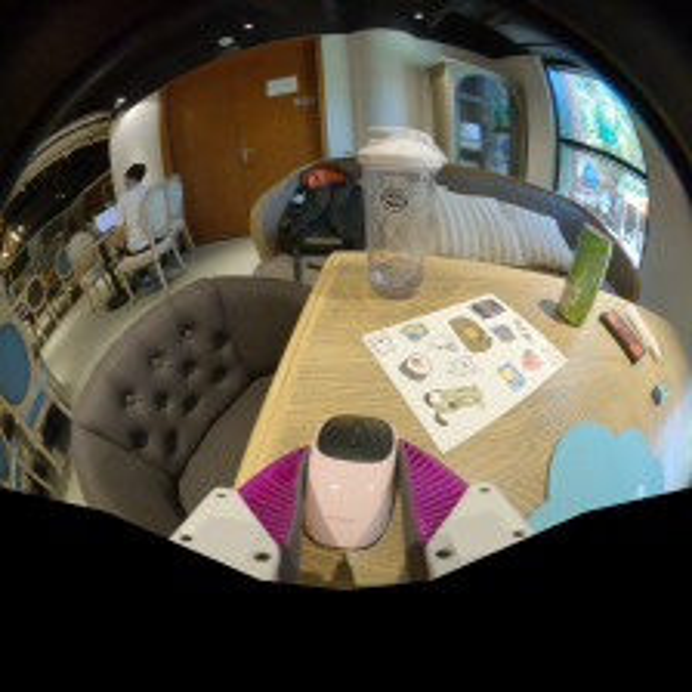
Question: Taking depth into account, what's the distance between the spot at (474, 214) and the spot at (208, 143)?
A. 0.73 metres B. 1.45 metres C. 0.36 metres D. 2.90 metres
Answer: D

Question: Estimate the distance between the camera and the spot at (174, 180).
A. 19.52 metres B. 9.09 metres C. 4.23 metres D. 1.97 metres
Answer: D

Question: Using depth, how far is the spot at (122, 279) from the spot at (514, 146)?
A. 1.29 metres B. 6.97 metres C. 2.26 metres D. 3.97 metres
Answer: D

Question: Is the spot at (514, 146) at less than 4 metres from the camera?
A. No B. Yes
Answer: B

